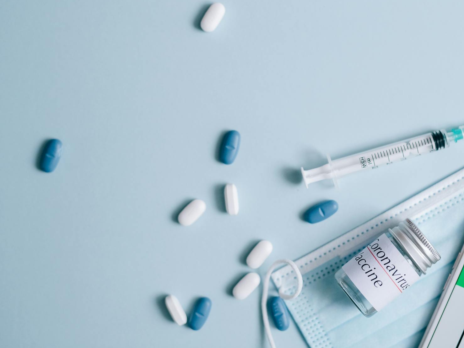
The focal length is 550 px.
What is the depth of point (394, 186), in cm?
31.6
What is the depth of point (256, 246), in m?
0.313
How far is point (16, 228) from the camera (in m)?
0.318
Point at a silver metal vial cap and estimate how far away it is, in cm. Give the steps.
Location: (416, 245)
Edge pixels: (399, 223), (431, 264)
Span in pixels = √((431 - 399)² + (264 - 223)²) = 52 px
Real span ≈ 2.8 cm
Distance = focal length × real span / span in pixels = 550 × 2.8 / 52 = 29.6 cm
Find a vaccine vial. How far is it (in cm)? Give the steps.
Location: (387, 267)
Edge pixels: (349, 296), (425, 237)
Span in pixels = √((425 - 349)² + (296 - 237)²) = 96 px
Real span ≈ 5.1 cm
Distance = focal length × real span / span in pixels = 550 × 5.1 / 96 = 29.2 cm
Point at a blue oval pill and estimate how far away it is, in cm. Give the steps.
Location: (321, 211)
Edge pixels: (304, 219), (338, 204)
Span in pixels = √((338 - 304)² + (219 - 204)²) = 37 px
Real span ≈ 2.1 cm
Distance = focal length × real span / span in pixels = 550 × 2.1 / 37 = 31.2 cm
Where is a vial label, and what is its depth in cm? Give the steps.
Location: (380, 272)
Edge pixels: (358, 253), (403, 291)
Span in pixels = √((403 - 358)² + (291 - 253)²) = 59 px
Real span ≈ 3.1 cm
Distance = focal length × real span / span in pixels = 550 × 3.1 / 59 = 28.9 cm
